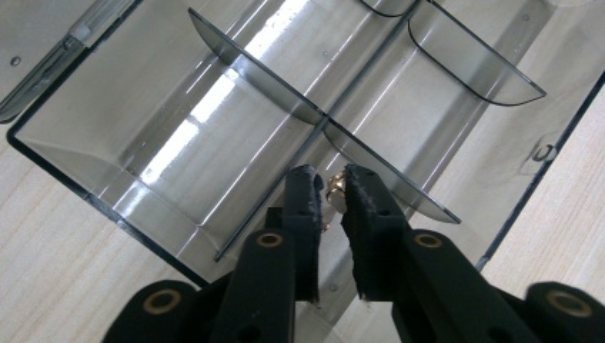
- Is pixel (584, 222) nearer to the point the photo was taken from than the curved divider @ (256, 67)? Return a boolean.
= false
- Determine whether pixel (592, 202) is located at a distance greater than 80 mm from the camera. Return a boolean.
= true
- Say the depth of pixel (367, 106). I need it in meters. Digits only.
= 0.134
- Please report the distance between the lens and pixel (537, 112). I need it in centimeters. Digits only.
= 12.2
